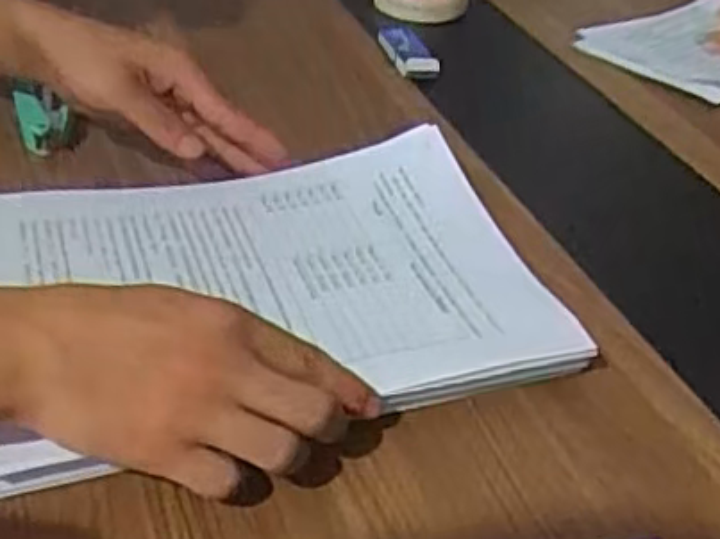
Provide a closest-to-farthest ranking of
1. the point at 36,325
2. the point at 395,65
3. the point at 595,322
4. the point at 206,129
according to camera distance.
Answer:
the point at 36,325 < the point at 595,322 < the point at 206,129 < the point at 395,65

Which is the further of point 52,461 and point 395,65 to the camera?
point 395,65

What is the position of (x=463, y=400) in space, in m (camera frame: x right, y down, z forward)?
(0.051, 0.065, 0.494)

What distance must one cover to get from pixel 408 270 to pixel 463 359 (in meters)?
0.088

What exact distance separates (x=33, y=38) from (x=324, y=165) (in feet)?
0.650

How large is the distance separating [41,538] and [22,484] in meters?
0.027

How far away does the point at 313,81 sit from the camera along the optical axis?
871mm

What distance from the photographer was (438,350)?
491mm

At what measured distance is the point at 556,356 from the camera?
0.506m

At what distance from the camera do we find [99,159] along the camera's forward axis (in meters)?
0.707

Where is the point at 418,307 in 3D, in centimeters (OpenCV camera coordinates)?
(3.1, 2.0, 52.8)

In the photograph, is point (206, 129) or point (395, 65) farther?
point (395, 65)

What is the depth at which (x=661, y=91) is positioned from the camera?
2.843ft

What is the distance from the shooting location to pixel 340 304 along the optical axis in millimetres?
537

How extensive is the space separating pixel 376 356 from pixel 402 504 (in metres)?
0.083

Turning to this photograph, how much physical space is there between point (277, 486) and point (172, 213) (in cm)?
20.4

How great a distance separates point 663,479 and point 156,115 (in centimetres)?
36.8

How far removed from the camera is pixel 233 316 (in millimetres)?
436

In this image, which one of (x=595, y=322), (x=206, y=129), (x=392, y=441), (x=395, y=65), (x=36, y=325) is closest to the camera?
(x=36, y=325)

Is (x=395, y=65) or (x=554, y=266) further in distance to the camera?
(x=395, y=65)

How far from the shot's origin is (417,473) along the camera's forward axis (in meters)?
0.453

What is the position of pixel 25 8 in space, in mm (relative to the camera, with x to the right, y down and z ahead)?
(-215, -168, 643)

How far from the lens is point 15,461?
1.393 ft
